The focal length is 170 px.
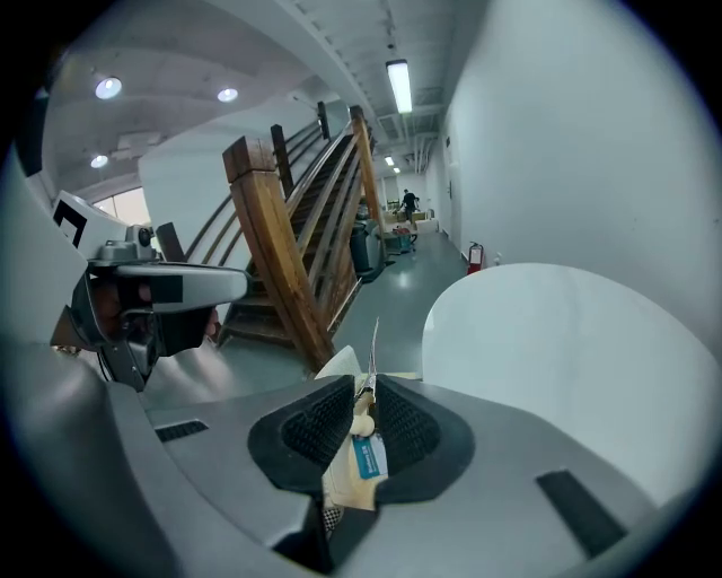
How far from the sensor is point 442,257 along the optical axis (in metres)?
2.607

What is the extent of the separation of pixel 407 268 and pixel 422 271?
0.247 metres

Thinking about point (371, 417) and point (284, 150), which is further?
point (284, 150)

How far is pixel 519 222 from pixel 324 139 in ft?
16.320

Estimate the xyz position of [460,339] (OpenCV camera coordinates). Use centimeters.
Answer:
(11.7, 5.8, 19.4)

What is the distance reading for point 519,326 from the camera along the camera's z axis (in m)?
0.184

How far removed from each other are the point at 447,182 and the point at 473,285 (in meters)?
3.609

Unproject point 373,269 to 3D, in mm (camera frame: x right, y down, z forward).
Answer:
(95, -309, 2209)

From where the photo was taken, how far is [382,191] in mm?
4195

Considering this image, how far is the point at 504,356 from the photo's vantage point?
158 millimetres

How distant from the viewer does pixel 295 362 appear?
3.899 feet

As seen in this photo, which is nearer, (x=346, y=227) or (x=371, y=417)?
(x=371, y=417)

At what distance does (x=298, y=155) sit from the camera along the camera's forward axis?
274.0cm

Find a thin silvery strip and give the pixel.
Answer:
(372, 359)

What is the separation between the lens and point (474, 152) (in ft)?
4.169

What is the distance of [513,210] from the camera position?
33.56 inches

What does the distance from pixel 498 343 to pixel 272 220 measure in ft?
2.660

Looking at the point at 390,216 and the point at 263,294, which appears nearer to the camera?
the point at 263,294
